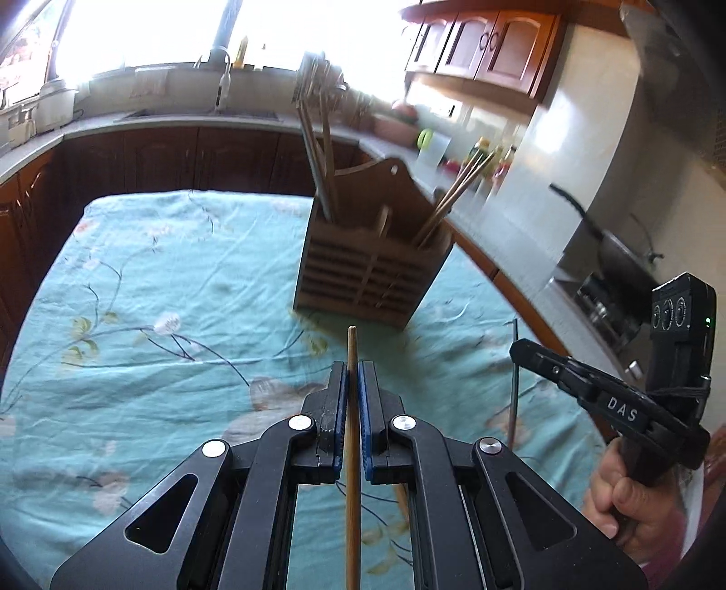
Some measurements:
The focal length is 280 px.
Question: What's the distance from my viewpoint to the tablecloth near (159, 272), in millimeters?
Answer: 288

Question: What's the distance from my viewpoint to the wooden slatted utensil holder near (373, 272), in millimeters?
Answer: 287

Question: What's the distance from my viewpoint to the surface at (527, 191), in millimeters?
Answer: 734

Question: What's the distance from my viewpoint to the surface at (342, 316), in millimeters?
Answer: 328

